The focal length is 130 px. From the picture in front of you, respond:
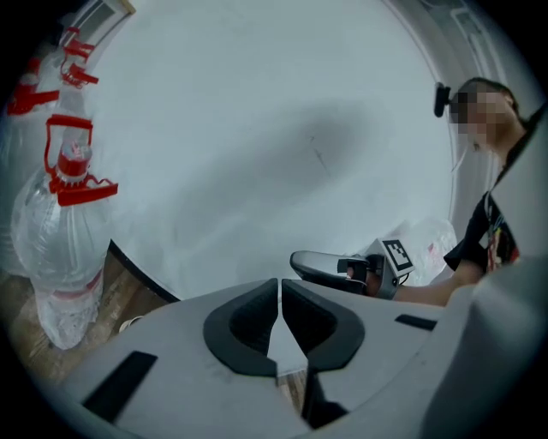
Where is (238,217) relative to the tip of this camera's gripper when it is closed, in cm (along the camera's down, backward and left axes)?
(-5.6, -27.7, 12.0)

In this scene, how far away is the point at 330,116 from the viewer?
312 mm

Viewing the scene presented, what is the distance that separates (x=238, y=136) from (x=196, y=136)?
0.12 metres

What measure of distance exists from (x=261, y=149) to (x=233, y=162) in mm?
85

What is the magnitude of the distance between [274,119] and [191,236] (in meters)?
0.44

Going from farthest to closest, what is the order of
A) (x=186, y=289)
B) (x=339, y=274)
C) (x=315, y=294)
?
(x=186, y=289), (x=339, y=274), (x=315, y=294)

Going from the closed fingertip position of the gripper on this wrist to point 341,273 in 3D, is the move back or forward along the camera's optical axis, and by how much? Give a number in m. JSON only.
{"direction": "forward", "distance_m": 0.030}

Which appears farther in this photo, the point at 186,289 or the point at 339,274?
the point at 186,289

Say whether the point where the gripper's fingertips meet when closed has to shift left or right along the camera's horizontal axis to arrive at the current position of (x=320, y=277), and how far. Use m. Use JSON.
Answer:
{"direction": "right", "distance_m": 0.050}

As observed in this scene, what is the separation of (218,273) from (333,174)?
0.54 metres

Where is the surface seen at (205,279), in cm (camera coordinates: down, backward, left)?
(24.2, -44.9, 27.7)

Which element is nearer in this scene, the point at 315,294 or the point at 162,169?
the point at 315,294

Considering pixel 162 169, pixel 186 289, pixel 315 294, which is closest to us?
pixel 315 294

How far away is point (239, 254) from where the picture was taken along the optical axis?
1.419 ft

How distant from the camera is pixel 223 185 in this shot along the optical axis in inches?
13.71

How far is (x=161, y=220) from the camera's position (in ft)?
1.13

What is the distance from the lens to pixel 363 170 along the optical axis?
15.03 inches

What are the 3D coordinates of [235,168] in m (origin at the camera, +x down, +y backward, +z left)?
(-0.137, -0.336, 0.108)

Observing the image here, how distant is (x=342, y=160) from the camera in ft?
1.19

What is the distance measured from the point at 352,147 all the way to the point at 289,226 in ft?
1.10

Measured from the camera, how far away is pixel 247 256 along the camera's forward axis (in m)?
0.44

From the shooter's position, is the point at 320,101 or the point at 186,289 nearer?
the point at 320,101

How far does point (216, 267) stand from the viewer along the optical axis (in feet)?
1.44

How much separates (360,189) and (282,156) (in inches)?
11.84

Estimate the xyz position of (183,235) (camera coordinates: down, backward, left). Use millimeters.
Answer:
(58, -378, 304)

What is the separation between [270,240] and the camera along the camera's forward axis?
42.9 cm

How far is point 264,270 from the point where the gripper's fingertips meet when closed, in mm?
392
